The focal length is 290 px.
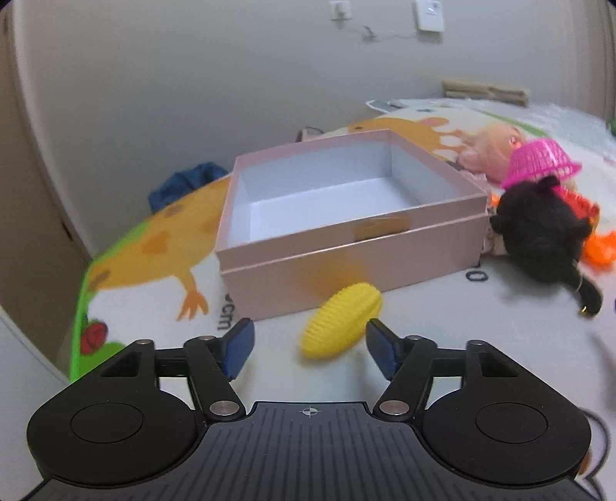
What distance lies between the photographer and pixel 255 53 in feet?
2.996

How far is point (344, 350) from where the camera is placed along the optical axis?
17.6cm

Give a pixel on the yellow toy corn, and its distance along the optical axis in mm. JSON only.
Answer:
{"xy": [341, 321], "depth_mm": 167}

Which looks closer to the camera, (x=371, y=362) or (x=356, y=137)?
(x=371, y=362)

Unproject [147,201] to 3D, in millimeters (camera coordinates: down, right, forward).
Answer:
(-252, -767, 1200)

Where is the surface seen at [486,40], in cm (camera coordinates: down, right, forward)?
(-101.6, 84.5, 88.2)

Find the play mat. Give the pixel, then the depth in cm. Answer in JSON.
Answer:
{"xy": [443, 328], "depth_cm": 17.8}

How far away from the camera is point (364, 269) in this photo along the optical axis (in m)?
0.197

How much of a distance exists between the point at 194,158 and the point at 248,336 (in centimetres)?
119.9

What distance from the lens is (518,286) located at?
18.9 centimetres

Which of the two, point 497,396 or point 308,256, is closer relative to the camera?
point 497,396

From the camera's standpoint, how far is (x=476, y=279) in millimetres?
204

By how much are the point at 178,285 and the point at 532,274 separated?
316 millimetres

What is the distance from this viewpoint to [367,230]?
18.0 centimetres

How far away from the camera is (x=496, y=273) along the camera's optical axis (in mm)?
204

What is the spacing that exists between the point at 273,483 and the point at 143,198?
1.420 m

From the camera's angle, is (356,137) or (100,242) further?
(100,242)

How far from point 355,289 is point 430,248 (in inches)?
2.46

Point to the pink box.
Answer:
(347, 216)

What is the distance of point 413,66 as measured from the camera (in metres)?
0.991
